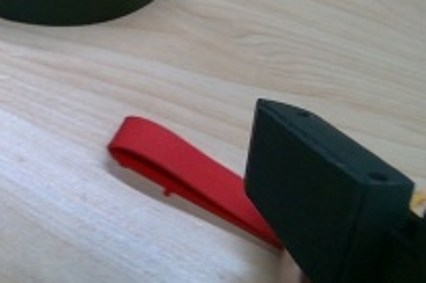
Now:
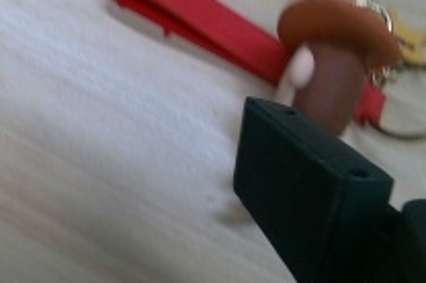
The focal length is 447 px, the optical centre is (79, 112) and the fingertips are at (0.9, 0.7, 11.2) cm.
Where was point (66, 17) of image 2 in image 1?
[68, 175]
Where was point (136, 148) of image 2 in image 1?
out of view
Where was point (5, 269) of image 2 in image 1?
out of view
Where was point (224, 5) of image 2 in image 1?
[220, 164]
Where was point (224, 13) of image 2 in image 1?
[221, 172]
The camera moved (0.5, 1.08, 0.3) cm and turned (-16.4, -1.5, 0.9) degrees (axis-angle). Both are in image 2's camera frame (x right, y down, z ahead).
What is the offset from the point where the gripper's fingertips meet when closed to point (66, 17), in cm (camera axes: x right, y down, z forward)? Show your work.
Same point in image 1: (68, 175)
Lens distortion: small
Corrected for the turn = (68, 175) rotated by (16.4, 1.5, -0.9) degrees = (80, 46)
Shift in y = 46 - 17 = 29 px
Pixels from centre = 46 - 112 = -66 px
Depth = (focal length × move down - pixels from centre × move ahead) / shift = (447 × 1.08 - (-66) × 0.3) / 29 = (482.76 - (-19.8)) / 29 = 502.56 / 29 = 17.3 cm
Right of the camera = (x - centre x) × depth / focal length = (66 - 79) × 17.3 / 447 = -0.5 cm
Down from the camera = (y - centre y) × depth / focal length = (17 - 112) × 17.3 / 447 = -3.7 cm
From the fingertips = (right, down, depth) - fingertips = (-0.5, -3.7, 17.3) - (0.9, 0.7, 11.2) = (-1.4, -4.4, 6.1) cm
Is that point where the fingertips would close? no
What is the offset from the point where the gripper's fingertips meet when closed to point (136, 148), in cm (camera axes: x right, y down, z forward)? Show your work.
Same point in image 1: out of view, so can't triangulate
Depth by eye ≈ 15.5 cm
Right of the camera = (x - centre x) × depth / focal length = (136 - 79) × 15.5 / 447 = 2.0 cm
Down from the camera = (y - centre y) × depth / focal length = (148 - 112) × 15.5 / 447 = 1.2 cm
From the fingertips = (right, down, depth) - fingertips = (2.0, 1.2, 15.5) - (0.9, 0.7, 11.2) = (1.1, 0.5, 4.3) cm
Is that point where the fingertips would close? no
